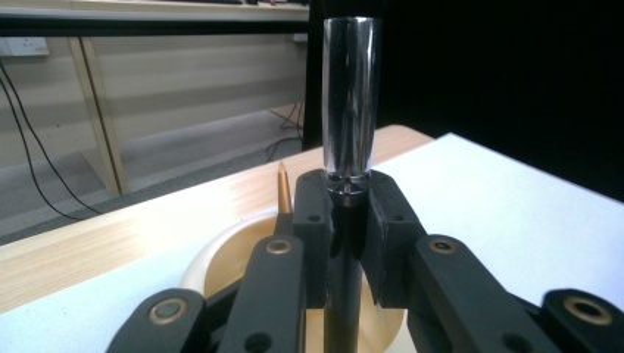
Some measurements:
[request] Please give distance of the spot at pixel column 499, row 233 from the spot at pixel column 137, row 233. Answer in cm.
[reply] 35.4 centimetres
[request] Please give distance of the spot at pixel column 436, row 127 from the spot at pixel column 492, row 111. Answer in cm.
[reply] 21.4 centimetres
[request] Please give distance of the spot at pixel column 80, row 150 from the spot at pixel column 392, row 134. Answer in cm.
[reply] 114.7 centimetres
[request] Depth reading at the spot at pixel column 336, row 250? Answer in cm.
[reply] 8.7 centimetres
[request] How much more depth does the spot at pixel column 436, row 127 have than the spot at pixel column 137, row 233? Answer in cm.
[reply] 93.4 centimetres
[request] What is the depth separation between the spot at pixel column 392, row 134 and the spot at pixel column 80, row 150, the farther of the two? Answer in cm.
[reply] 59.2 centimetres
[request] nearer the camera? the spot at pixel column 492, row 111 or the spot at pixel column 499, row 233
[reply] the spot at pixel column 499, row 233
